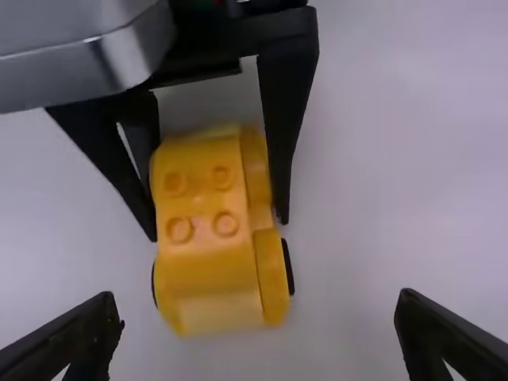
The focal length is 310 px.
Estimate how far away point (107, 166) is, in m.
0.13
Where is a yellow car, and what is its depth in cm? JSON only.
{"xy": [212, 262], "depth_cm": 11.0}
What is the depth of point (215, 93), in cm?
18.8
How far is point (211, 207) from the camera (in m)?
0.11
